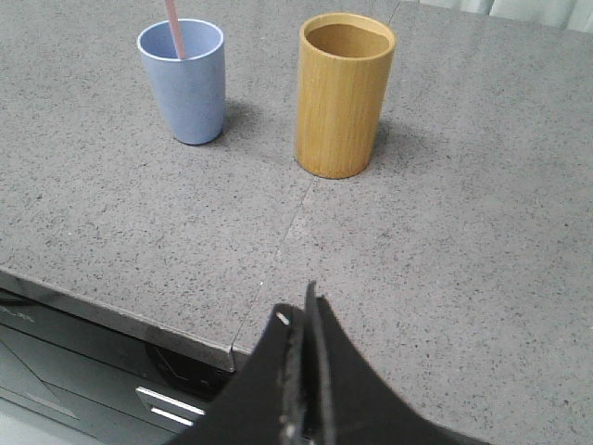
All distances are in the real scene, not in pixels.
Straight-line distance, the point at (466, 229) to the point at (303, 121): 17.9 cm.
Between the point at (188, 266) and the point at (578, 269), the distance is 33.0 cm.
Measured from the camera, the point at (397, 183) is 45.6 cm away.
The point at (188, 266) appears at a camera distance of 38.3 cm.
